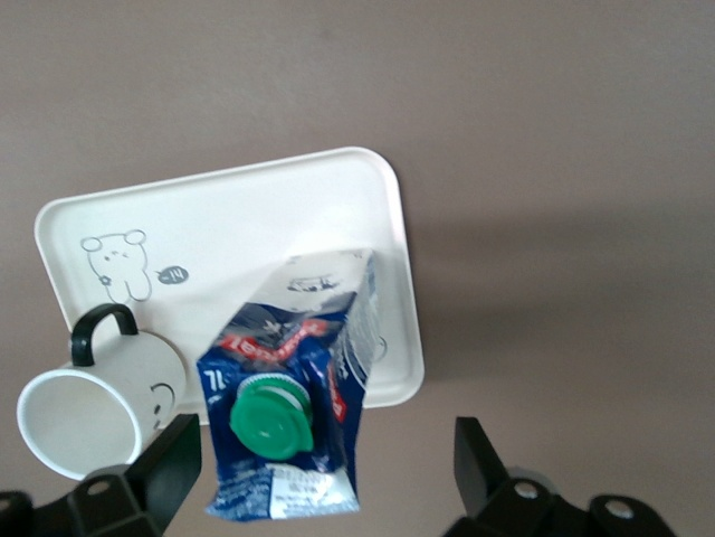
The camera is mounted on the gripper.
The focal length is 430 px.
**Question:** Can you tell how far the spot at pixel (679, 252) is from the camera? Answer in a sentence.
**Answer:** Its depth is about 33.7 cm.

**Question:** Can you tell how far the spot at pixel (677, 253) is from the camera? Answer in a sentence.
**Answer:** Its depth is about 33.7 cm.

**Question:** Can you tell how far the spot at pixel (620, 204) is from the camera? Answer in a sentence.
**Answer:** Its depth is about 33.0 cm.

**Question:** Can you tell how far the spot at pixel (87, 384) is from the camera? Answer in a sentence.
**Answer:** Its depth is about 35.3 cm.

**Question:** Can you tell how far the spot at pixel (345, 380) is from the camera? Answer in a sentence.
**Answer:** Its depth is about 21.5 cm.

